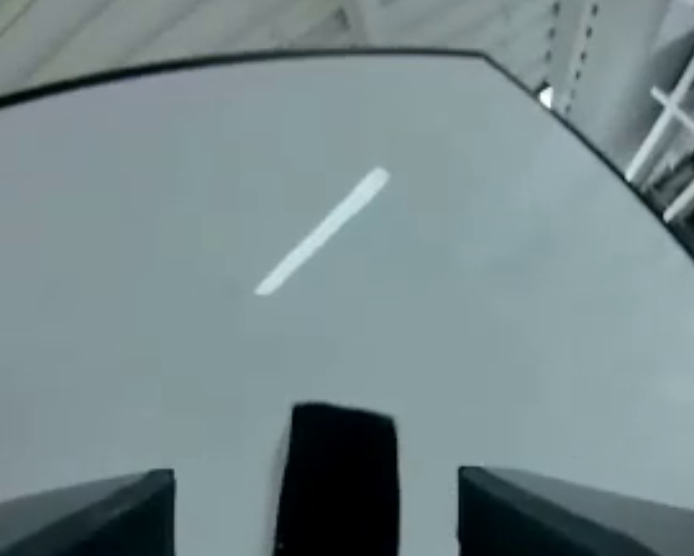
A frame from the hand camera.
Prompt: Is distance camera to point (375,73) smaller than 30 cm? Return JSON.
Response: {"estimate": false}

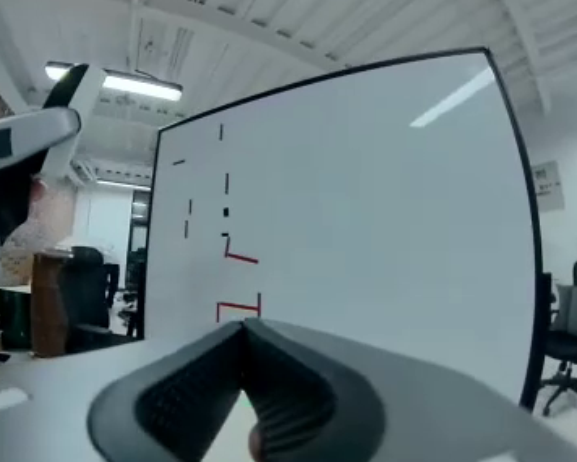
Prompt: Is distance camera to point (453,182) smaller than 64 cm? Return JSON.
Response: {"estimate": true}

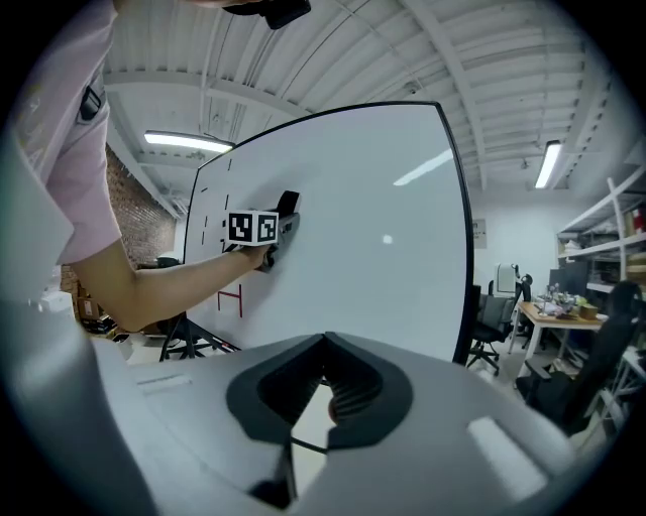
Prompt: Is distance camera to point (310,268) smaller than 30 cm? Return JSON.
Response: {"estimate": false}

